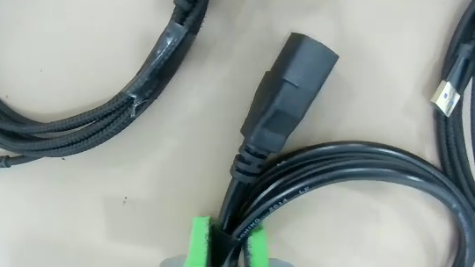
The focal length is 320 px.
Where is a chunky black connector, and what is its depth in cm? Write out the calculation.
Location: (288, 89)
Edges: (252, 148), (317, 42)
Apparent size = √((317 − 252)² + (148 − 42)²) = 124 px
True size ≈ 4.4 cm
Distance = focal length × true size ÷ apparent size = 320 × 4.4 ÷ 124 = 11.4 cm
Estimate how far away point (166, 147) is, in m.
0.141
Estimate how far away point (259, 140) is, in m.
0.114
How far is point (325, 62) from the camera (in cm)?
10.3
